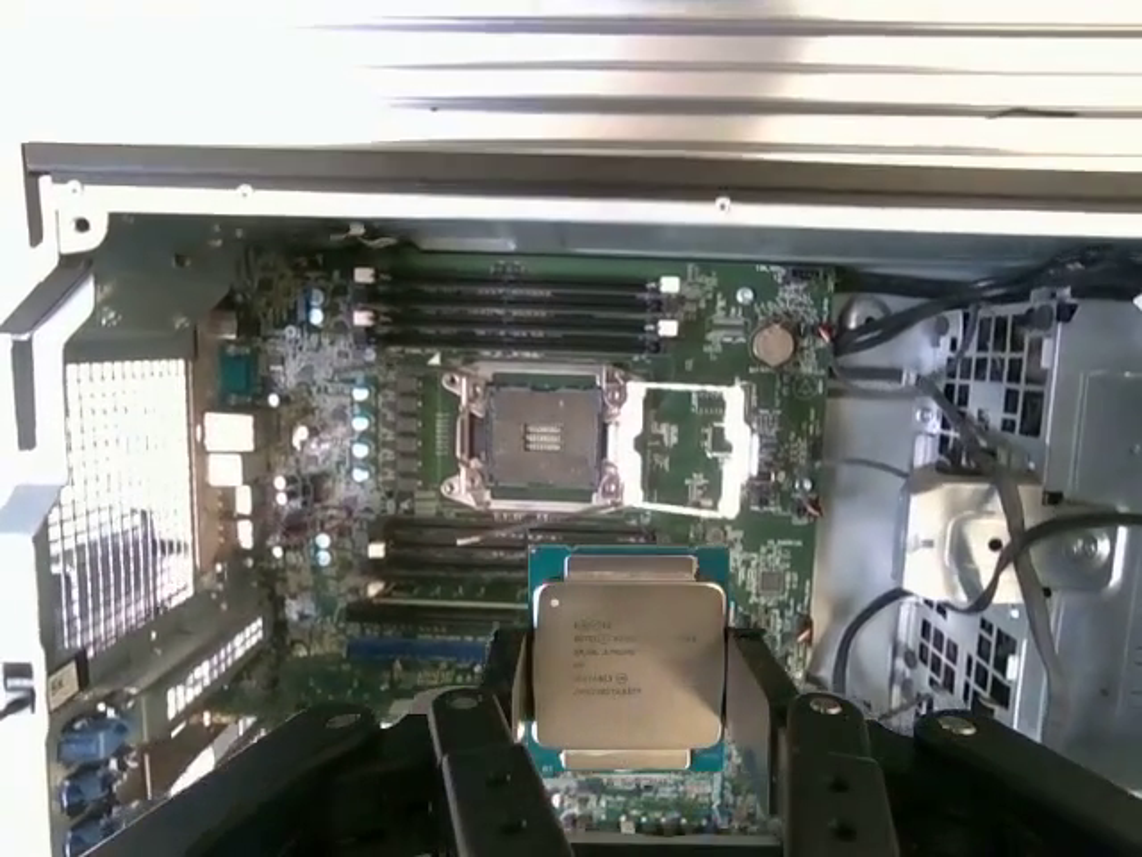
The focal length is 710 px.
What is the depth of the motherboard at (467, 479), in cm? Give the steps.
Actual span ≈ 28.7 cm
Edges: (259, 479), (818, 479)
Span in the image = 818 - 259 = 559 px
Depth = focal length × actual span / span in the image = 710 × 28.7 / 559 = 36.5 cm
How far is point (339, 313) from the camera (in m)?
0.354
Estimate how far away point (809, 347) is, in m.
0.355
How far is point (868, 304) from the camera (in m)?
0.366
